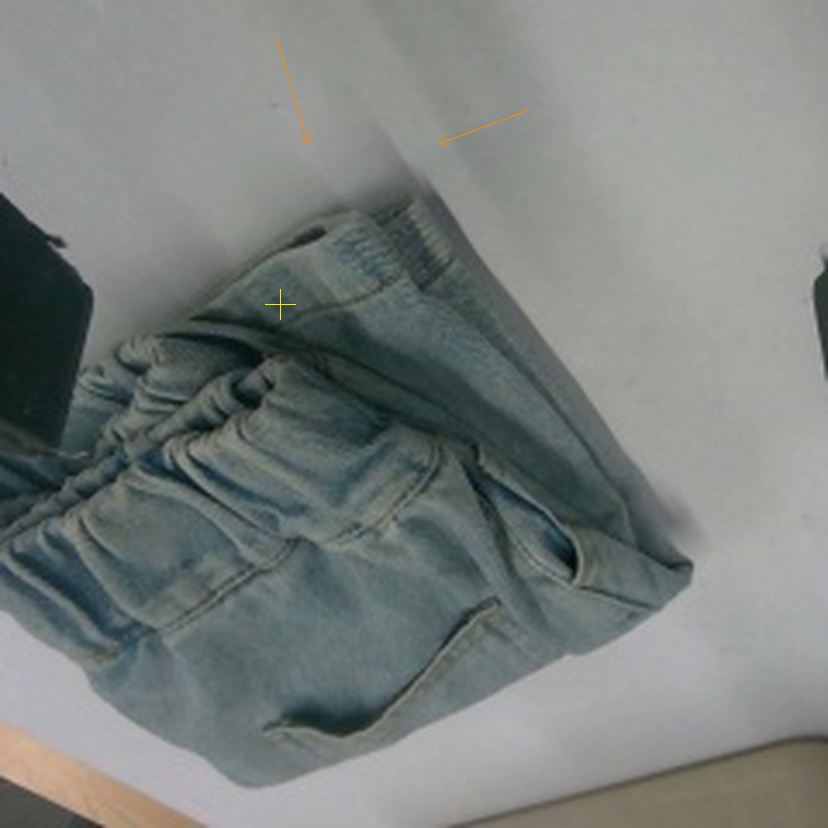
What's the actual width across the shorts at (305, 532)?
164 millimeters

